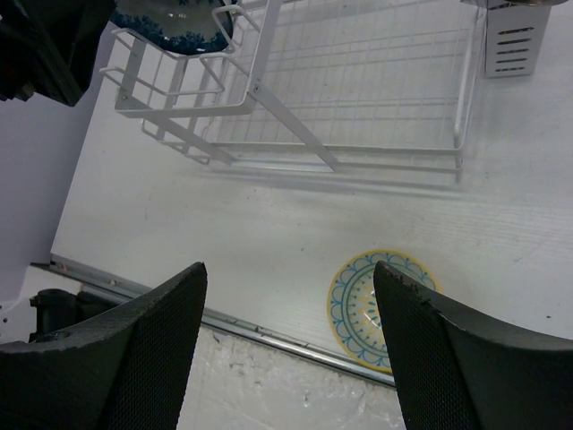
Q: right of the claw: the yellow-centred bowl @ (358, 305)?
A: Yes.
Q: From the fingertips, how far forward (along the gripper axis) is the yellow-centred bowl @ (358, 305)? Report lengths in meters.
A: 0.101
